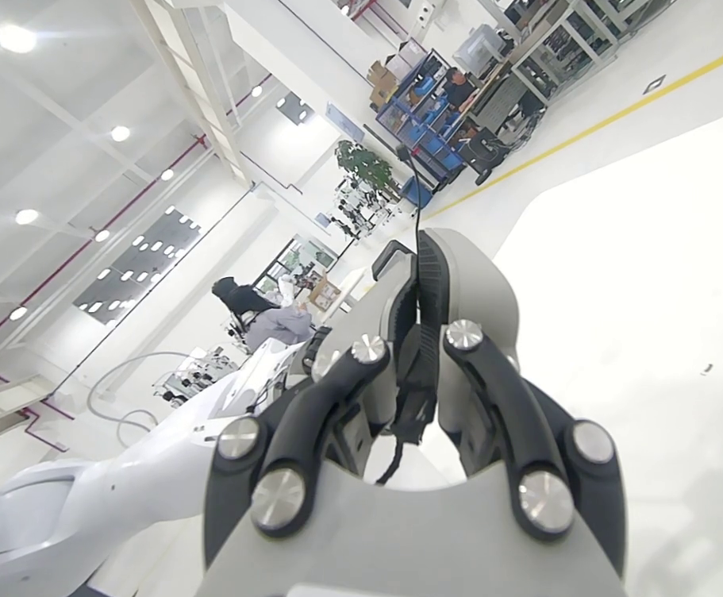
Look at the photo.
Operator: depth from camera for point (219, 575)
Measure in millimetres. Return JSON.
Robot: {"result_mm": 63}
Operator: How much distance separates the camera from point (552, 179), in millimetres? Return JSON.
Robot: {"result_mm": 2371}
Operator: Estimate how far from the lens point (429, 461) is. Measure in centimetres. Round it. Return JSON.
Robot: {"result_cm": 53}
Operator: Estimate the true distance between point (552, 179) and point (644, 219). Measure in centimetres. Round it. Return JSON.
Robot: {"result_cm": 237}
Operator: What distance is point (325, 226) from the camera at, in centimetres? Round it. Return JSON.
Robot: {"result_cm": 660}
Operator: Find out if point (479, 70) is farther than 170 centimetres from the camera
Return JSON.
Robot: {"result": true}
